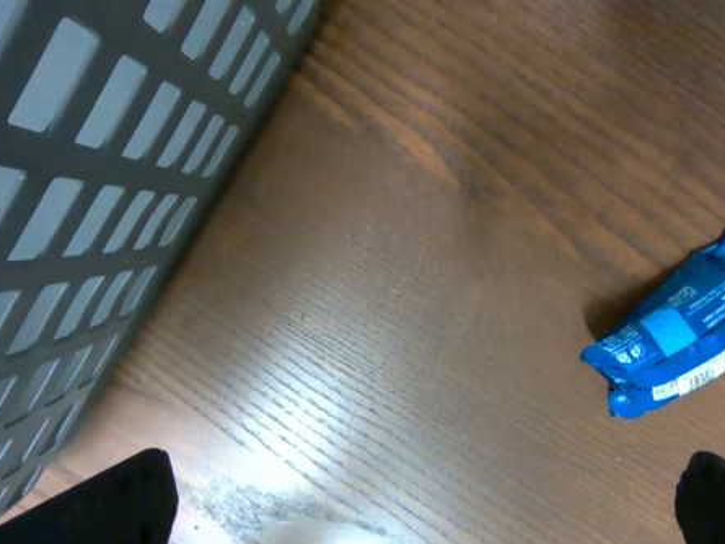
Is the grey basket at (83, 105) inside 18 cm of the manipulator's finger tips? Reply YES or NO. YES
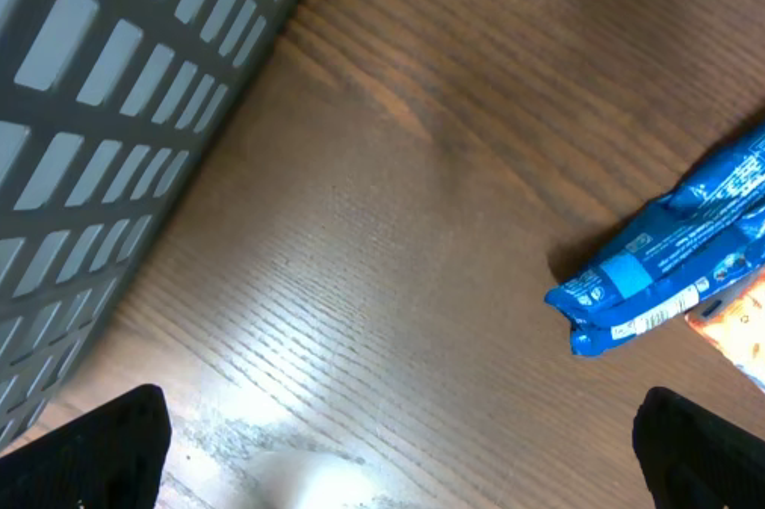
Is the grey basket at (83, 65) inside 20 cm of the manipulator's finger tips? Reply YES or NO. YES
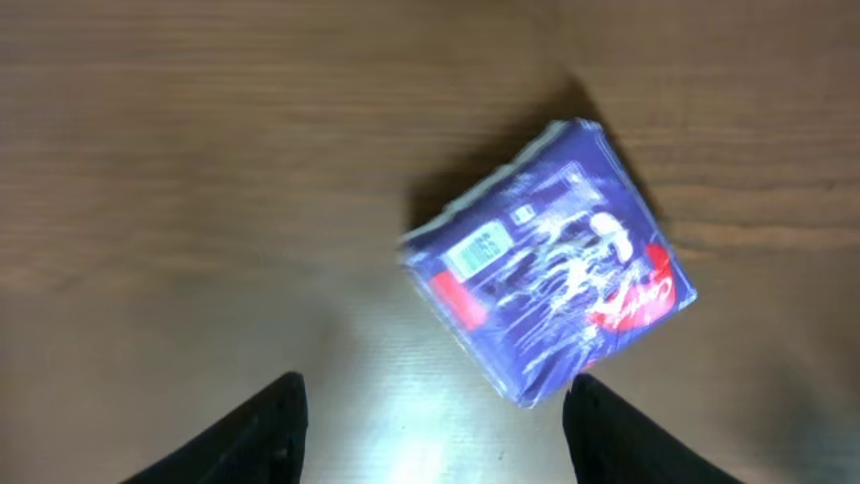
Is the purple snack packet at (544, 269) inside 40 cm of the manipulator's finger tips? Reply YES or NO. YES
